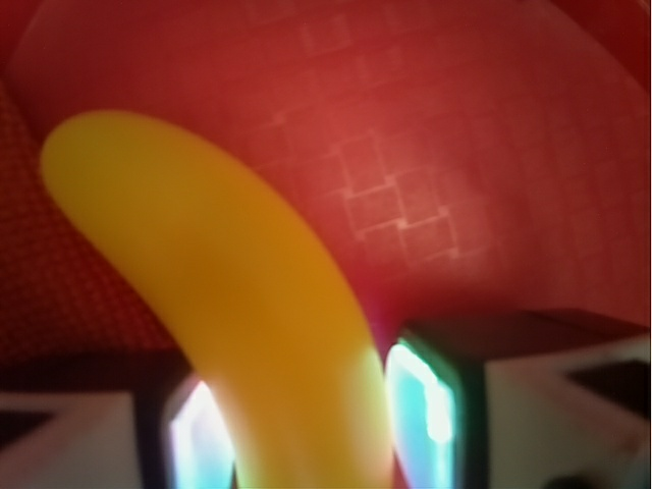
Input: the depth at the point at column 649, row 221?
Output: 7.3cm
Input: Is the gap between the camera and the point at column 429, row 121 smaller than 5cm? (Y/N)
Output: N
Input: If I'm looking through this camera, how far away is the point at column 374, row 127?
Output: 6.8cm
